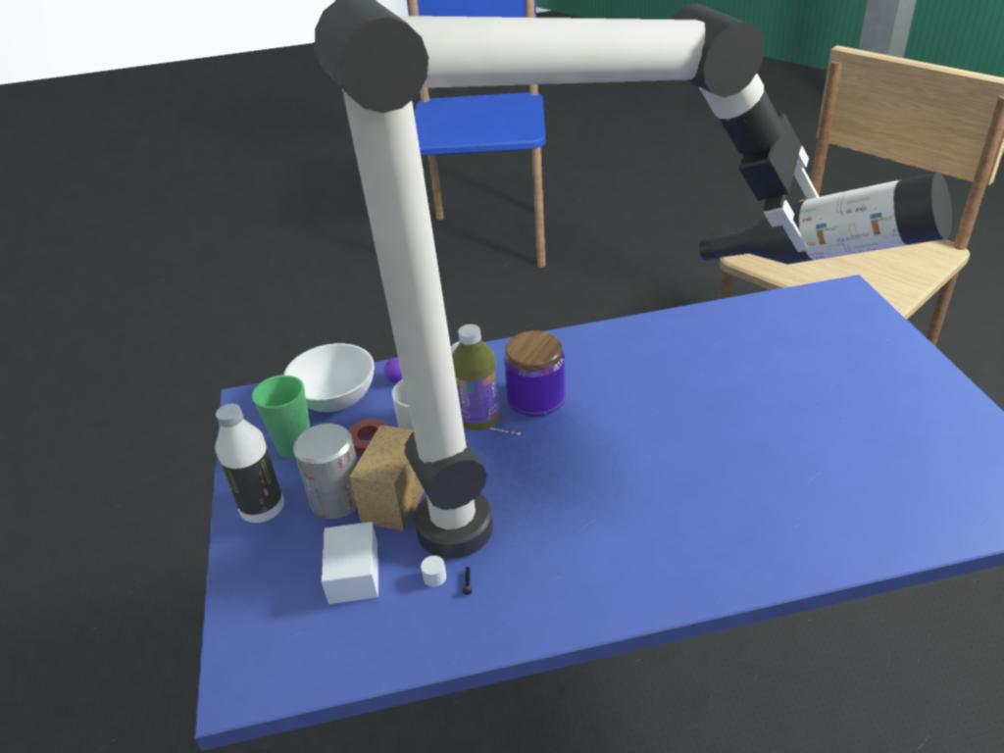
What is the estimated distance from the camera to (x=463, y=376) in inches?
46.32

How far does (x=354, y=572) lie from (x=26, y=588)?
54.23 inches

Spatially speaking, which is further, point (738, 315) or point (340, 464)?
point (738, 315)

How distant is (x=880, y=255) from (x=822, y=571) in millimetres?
1225

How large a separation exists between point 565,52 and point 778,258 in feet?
1.448

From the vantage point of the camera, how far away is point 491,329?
8.707 ft

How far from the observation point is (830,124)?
2.077 meters

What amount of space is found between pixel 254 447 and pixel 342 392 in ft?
0.904

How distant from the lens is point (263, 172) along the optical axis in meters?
3.690

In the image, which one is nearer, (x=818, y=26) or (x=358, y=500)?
(x=358, y=500)

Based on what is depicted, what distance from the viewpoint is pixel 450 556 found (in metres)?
1.048

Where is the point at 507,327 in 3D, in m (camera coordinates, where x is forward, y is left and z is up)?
(2.656, -0.017, 0.152)

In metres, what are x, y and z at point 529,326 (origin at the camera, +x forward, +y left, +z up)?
(2.652, -0.087, 0.155)

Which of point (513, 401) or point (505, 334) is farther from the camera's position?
point (505, 334)

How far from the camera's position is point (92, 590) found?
76.95 inches

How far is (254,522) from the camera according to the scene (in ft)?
3.691

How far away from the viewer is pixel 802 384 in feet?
4.161

